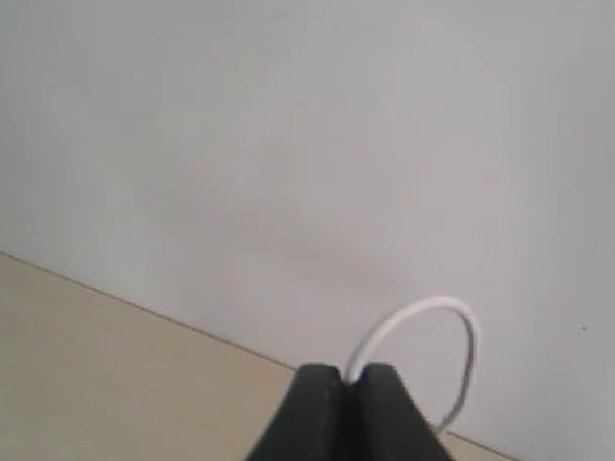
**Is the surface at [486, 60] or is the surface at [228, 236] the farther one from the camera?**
When the surface at [486, 60] and the surface at [228, 236] are compared by camera distance, the farther is the surface at [228, 236].

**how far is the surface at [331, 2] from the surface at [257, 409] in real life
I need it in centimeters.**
The real-world distance between the surface at [257, 409] and the surface at [331, 2] is approximately 38.2 centimetres.

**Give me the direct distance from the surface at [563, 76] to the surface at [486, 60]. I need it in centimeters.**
The actual distance between the surface at [563, 76] and the surface at [486, 60] is close to 4.9 centimetres.

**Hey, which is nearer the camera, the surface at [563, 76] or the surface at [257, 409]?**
Comparing the surface at [563, 76] with the surface at [257, 409], the nearer to the camera is the surface at [563, 76].

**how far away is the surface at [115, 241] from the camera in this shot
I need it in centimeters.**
Relative to the camera, the surface at [115, 241] sits at a depth of 80.6 centimetres.

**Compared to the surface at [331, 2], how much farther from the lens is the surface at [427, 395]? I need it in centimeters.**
Compared with the surface at [331, 2], the surface at [427, 395] is farther from the lens by 15.9 centimetres.

